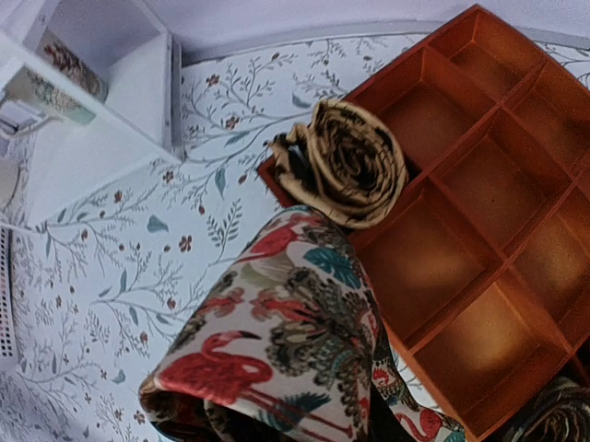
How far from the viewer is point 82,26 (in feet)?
0.999

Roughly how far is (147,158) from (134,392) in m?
0.250

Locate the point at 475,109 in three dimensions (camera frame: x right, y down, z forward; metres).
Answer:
(0.151, -0.093, 0.226)

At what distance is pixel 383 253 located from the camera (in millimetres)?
235

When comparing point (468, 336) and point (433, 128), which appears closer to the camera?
point (468, 336)

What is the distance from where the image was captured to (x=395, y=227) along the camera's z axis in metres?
0.237

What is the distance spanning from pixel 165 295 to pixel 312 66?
27.8 cm

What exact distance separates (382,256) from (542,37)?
33.5 centimetres

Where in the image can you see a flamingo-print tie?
(277,367)

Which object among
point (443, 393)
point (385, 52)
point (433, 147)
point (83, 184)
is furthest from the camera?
point (83, 184)

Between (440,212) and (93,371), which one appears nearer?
(440,212)

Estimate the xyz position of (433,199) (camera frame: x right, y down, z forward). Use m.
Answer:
(0.101, -0.014, 0.218)

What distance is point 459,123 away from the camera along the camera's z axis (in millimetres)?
245

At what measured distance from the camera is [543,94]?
0.220 m

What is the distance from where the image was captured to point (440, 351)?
204 millimetres

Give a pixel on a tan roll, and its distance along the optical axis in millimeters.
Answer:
(347, 160), 225 millimeters

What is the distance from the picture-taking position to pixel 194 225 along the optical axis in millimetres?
295

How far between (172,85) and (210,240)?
20.5 cm

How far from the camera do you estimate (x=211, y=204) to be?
11.61 inches
